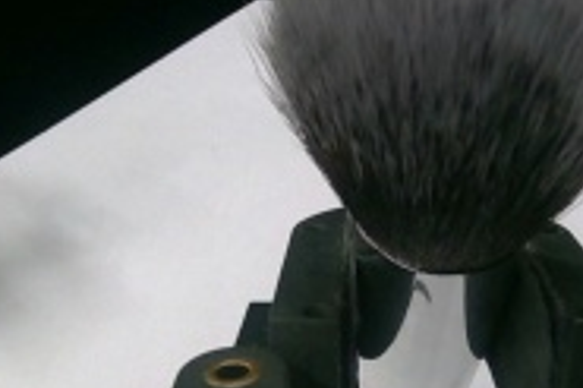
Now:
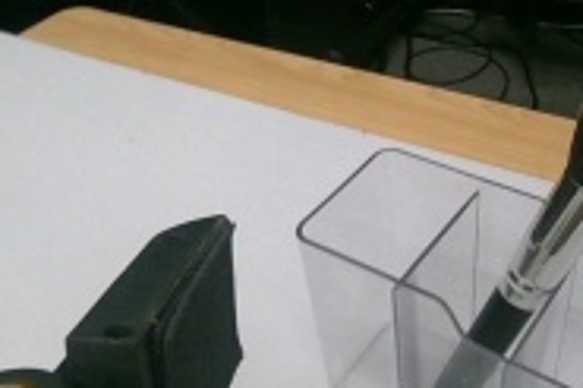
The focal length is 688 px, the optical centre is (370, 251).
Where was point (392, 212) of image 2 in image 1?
out of view
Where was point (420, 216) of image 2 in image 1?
out of view
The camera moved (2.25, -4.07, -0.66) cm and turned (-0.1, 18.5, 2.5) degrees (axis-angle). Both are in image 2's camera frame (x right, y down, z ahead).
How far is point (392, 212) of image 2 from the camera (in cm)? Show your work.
Match in image 1: out of view, so can't triangulate
Depth ≈ 28.3 cm
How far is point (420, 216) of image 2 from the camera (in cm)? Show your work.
Match in image 1: out of view, so can't triangulate
Depth ≈ 28.0 cm
